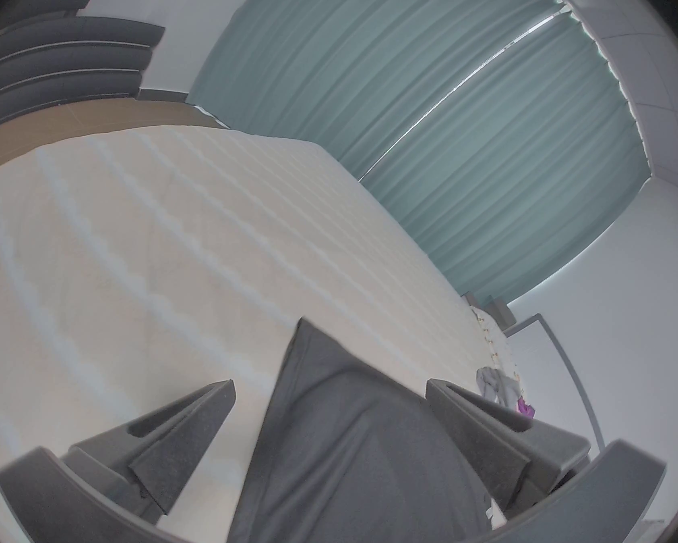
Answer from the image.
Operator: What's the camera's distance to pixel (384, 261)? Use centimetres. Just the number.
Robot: 57.1
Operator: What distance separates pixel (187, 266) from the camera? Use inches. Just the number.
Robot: 7.0
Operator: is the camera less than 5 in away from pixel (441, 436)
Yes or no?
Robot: no
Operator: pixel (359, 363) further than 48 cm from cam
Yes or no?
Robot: no
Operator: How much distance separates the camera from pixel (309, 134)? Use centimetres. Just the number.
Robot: 135.1
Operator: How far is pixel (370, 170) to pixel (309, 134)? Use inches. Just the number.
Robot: 20.3
